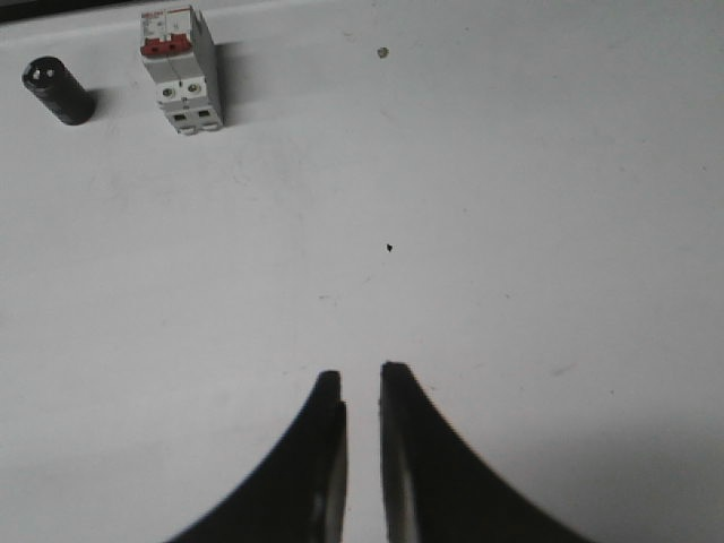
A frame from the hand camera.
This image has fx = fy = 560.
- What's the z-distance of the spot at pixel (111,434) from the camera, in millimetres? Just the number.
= 357
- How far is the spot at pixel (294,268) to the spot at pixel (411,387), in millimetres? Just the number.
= 294
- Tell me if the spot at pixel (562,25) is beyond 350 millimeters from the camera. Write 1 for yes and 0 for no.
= 1
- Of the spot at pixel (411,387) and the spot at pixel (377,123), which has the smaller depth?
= spot at pixel (411,387)
